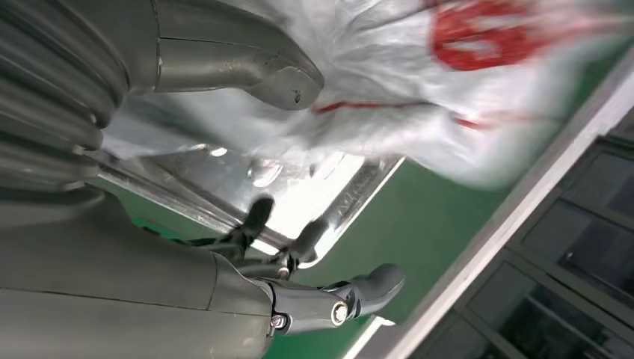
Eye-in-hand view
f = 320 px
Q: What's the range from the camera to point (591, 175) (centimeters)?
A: 212.0
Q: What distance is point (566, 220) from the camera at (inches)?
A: 82.2
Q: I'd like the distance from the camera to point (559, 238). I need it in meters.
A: 2.062
